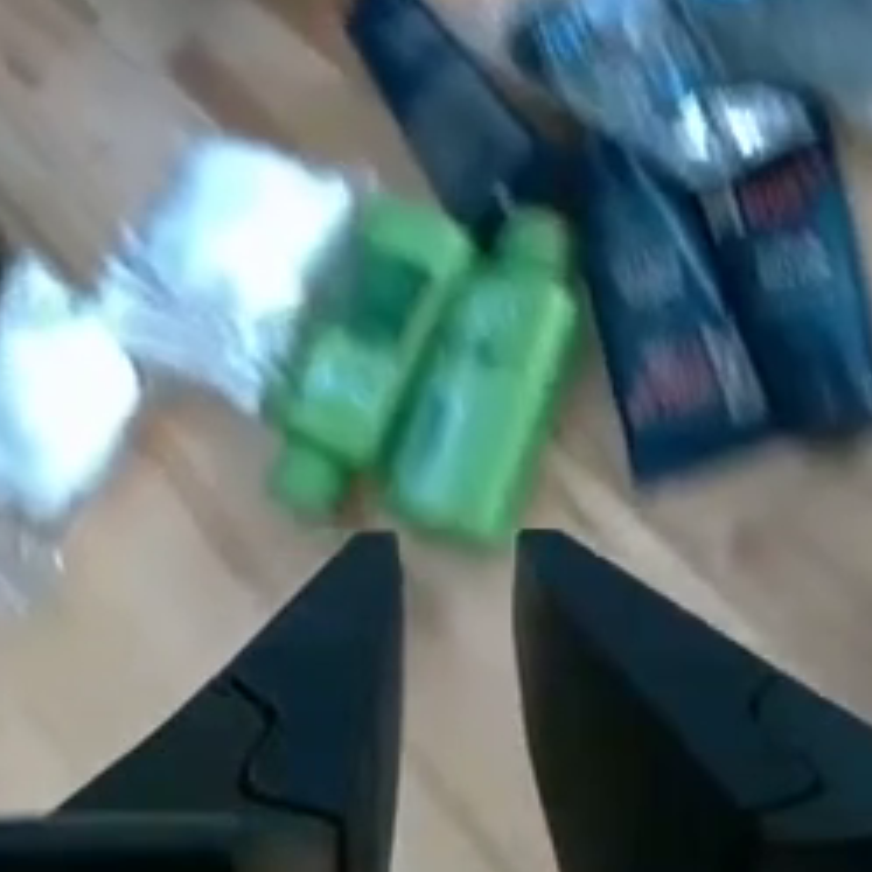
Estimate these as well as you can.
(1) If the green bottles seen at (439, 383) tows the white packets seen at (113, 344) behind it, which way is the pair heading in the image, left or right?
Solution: right
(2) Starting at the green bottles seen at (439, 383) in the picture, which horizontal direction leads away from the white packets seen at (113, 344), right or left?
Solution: right
